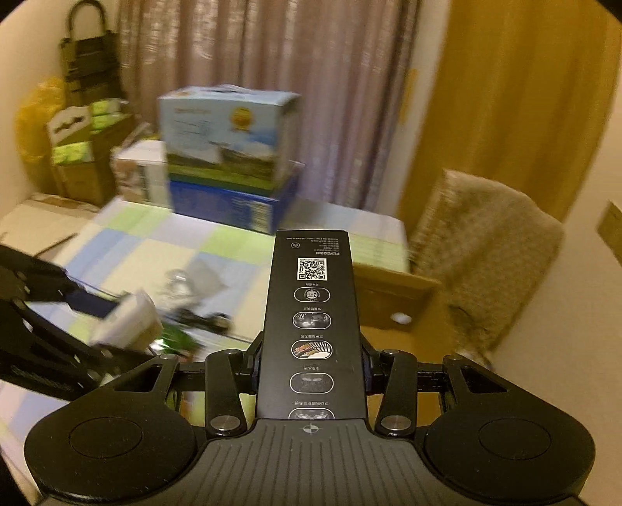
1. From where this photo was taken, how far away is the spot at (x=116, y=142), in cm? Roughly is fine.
109
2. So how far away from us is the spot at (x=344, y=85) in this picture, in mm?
1212
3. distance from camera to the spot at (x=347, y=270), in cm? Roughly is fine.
12
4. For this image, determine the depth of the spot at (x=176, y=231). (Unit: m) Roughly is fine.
0.61
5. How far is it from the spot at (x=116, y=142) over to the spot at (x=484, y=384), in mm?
1565
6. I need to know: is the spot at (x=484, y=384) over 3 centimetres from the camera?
yes
